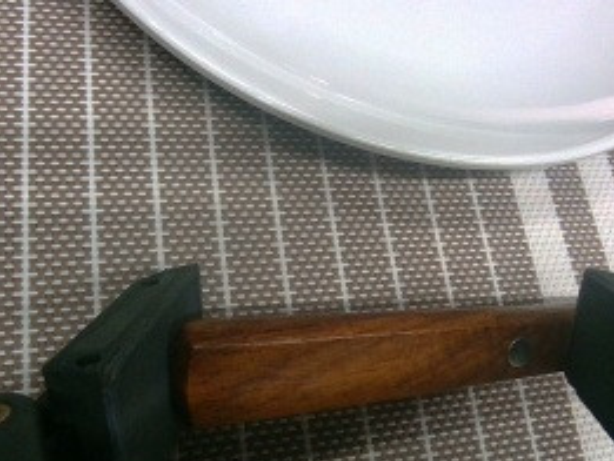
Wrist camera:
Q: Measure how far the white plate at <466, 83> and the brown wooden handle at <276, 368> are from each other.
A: Approx. 9.6 centimeters
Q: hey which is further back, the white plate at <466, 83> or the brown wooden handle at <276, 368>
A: The white plate
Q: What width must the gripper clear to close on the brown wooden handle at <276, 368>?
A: Approx. 1.5 centimeters
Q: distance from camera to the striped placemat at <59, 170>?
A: Approx. 10.7 centimeters
